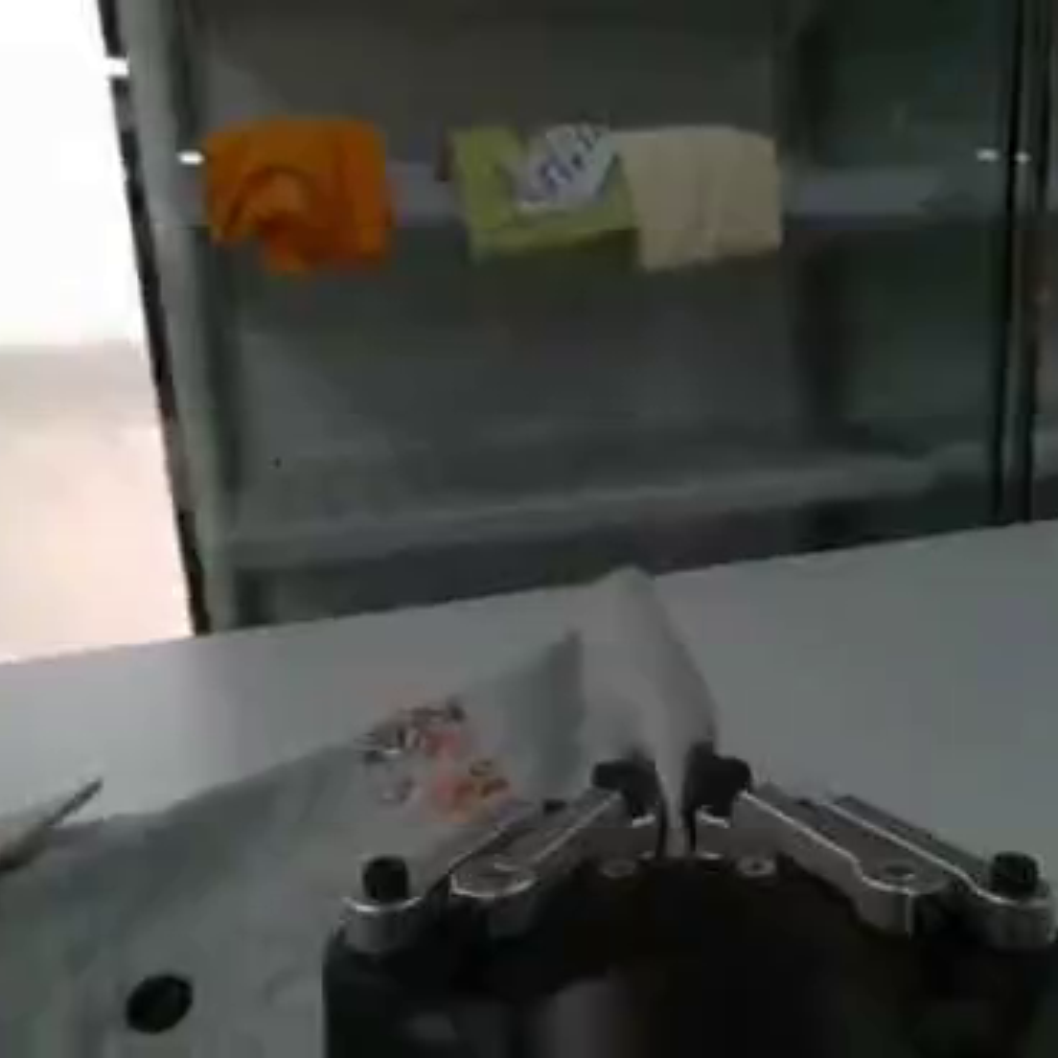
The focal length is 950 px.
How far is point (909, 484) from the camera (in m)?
1.271
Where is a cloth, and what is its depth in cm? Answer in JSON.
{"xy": [300, 188], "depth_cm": 96.4}
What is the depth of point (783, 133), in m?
1.536
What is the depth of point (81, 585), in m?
1.543
